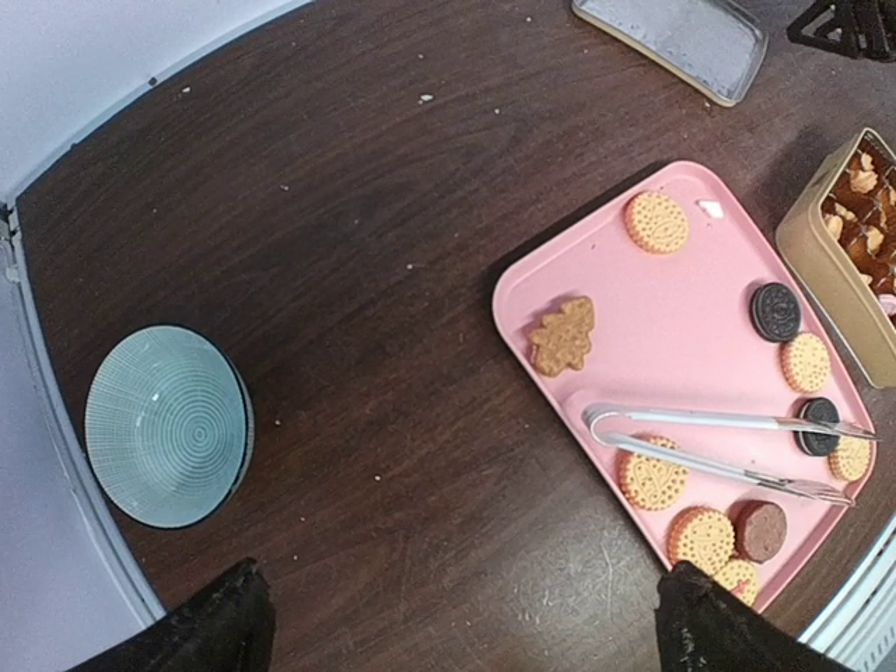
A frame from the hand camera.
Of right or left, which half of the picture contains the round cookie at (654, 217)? right
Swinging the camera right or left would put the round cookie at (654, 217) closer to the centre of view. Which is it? right
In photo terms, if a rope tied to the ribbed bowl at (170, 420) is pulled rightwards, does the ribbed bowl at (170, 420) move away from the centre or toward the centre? toward the centre
